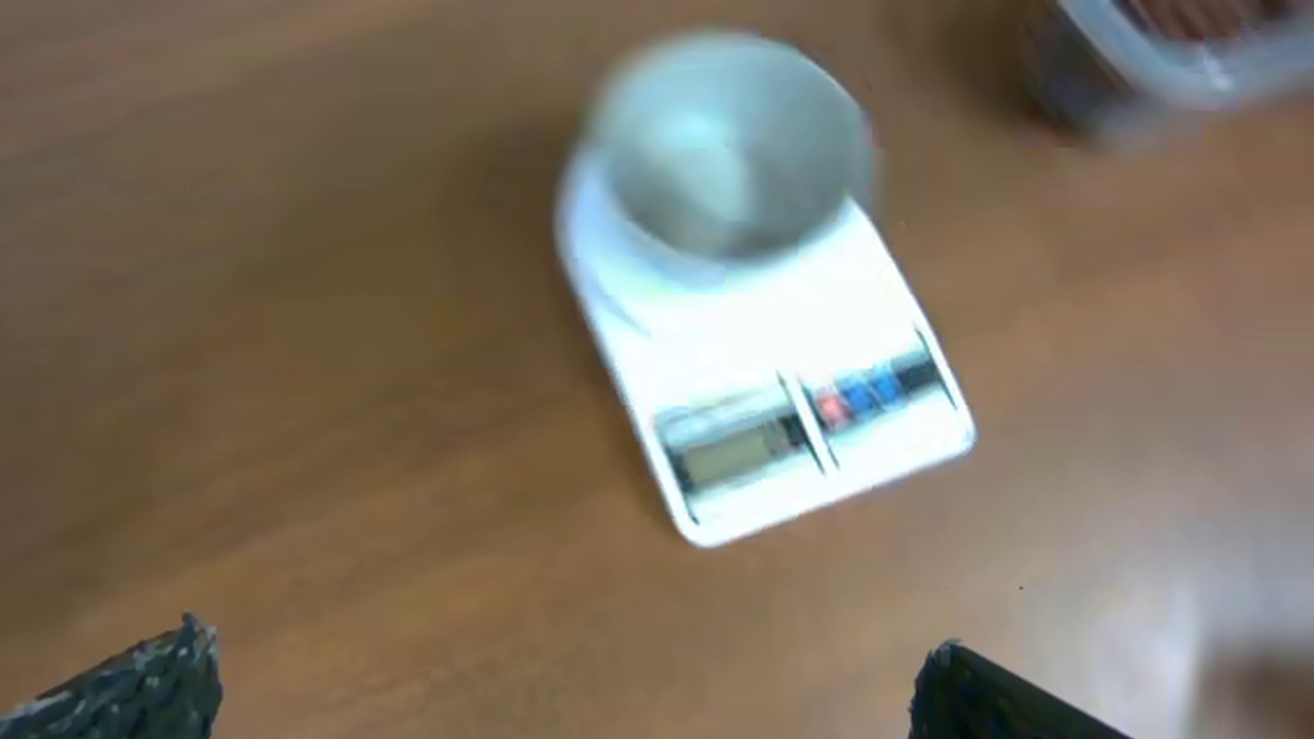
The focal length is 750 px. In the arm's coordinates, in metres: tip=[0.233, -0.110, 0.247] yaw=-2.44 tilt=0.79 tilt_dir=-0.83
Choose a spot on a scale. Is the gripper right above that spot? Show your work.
Scale: at (778, 369)
Where the gripper would land: (595, 676)
Gap right in the picture ≈ 0.088 m
Gap up in the picture ≈ 0.140 m
Picture right, in the arm's axes = (cos(yaw), sin(yaw)) = (cos(-2.44), sin(-2.44)) = (-0.764, -0.645)
Picture up, in the arm's axes = (-sin(yaw), cos(yaw)) = (0.645, -0.764)
Move = gap right · picture right + gap up · picture up = 0.088 · (-0.764, -0.645) + 0.140 · (0.645, -0.764) = (0.023, -0.164) m
Target = tip + move = (0.233, -0.110) + (0.023, -0.164) = (0.256, -0.274) m
Length of the move = √(0.023² + (-0.164)²) = 0.166 m
Lined up (within 0.02 m)? 0.166 ≥ 0.02, so no
